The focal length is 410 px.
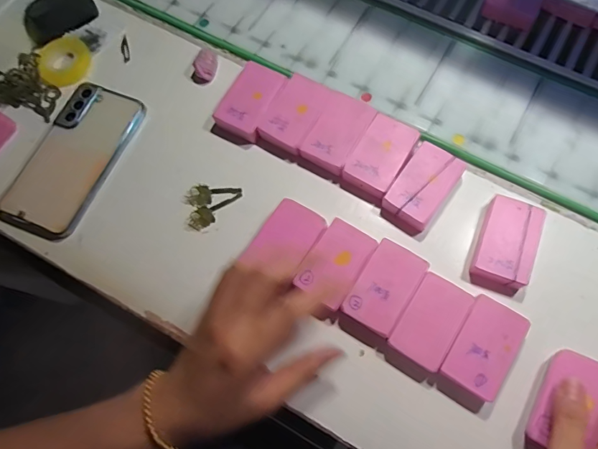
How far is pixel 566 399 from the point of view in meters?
0.257

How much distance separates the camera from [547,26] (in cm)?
40.0

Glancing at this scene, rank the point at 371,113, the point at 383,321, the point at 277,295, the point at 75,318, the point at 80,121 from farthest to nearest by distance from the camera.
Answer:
1. the point at 75,318
2. the point at 80,121
3. the point at 371,113
4. the point at 383,321
5. the point at 277,295

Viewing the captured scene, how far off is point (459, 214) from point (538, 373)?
5.70 inches

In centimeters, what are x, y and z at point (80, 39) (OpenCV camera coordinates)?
(-21.8, -18.8, 45.4)

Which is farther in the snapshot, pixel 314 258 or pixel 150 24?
pixel 150 24

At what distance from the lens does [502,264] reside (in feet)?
1.008

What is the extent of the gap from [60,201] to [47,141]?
0.212 ft

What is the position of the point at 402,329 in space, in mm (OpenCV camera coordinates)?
(82, 82, 306)

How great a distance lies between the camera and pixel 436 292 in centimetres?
31.2

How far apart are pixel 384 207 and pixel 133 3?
353 millimetres

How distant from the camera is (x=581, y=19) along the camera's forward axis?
1.287 ft

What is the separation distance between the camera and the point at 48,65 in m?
0.445

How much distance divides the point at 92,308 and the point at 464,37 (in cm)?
162.5

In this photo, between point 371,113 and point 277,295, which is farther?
point 371,113

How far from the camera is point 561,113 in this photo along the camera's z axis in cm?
36.0

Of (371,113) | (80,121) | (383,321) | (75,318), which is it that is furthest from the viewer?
(75,318)

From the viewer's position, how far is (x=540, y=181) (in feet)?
1.127

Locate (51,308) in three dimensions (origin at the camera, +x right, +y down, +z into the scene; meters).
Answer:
(-0.840, 0.294, 1.514)

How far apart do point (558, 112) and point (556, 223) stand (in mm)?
111

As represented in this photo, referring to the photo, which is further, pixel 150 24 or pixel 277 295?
pixel 150 24

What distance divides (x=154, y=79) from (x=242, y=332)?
0.299 meters

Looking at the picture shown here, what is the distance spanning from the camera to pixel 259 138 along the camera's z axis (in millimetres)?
393
